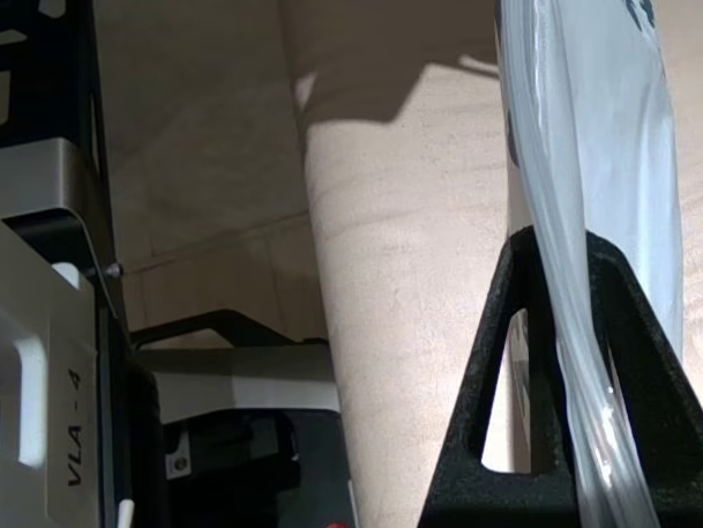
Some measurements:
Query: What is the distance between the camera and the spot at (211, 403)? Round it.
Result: 84 cm
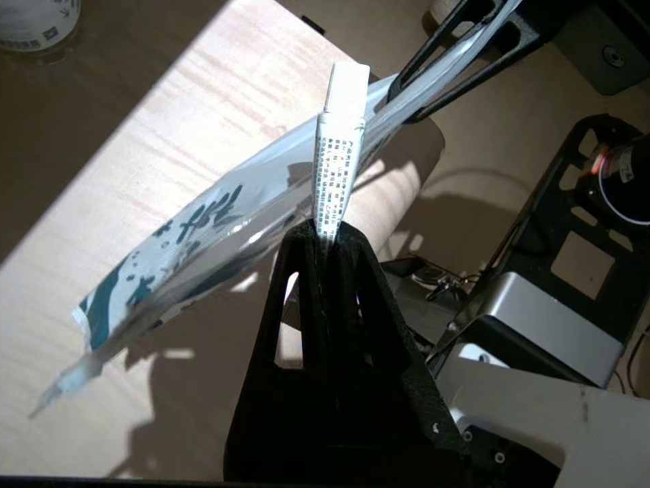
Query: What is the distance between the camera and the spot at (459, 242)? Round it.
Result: 121 cm
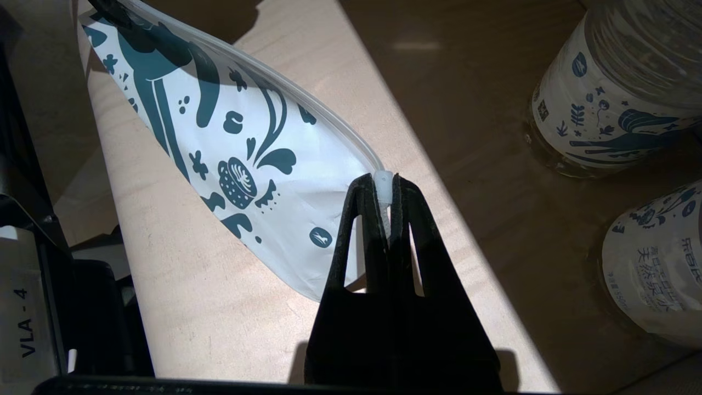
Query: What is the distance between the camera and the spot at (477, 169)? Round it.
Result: 22 cm
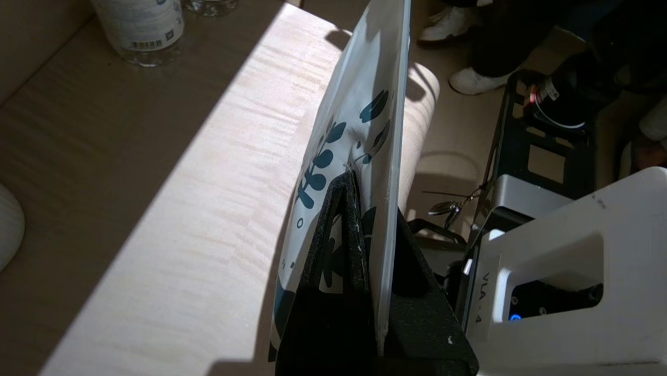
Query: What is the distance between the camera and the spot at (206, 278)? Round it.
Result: 28 cm
